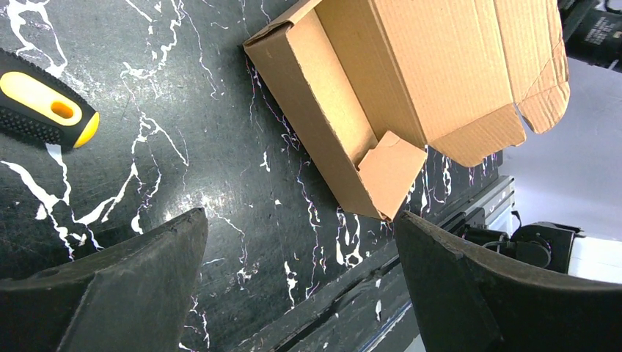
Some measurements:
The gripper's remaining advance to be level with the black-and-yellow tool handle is one inch.
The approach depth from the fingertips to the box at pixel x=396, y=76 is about seven inches.
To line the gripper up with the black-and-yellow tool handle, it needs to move four inches to the left.
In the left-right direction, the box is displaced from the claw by three inches to the right.
